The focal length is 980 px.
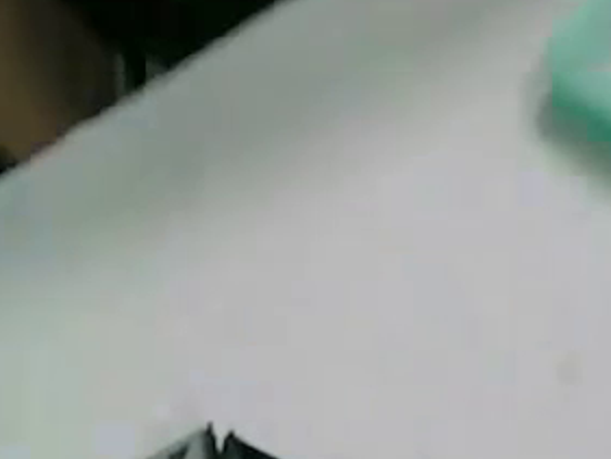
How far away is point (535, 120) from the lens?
33.2cm

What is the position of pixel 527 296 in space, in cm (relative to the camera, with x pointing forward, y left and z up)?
(28.8, -6.5, -2.0)

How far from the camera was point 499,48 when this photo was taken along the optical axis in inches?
14.28

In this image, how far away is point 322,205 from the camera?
0.364 m

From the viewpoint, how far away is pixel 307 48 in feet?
1.421

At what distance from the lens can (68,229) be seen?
17.87 inches

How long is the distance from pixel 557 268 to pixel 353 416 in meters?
0.075

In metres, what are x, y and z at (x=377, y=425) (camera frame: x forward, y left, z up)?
(0.290, -0.021, -0.058)

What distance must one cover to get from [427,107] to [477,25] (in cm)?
4.0

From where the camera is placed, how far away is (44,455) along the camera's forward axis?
366 millimetres

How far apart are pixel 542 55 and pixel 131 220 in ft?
0.609

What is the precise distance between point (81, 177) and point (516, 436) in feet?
0.925

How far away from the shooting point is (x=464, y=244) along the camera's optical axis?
0.315m

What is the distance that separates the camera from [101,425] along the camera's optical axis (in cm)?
35.8

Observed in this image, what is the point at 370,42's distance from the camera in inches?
16.07

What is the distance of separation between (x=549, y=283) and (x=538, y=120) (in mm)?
69

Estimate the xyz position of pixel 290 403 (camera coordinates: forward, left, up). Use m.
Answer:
(0.314, 0.005, -0.056)

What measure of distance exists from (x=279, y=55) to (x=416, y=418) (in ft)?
0.691
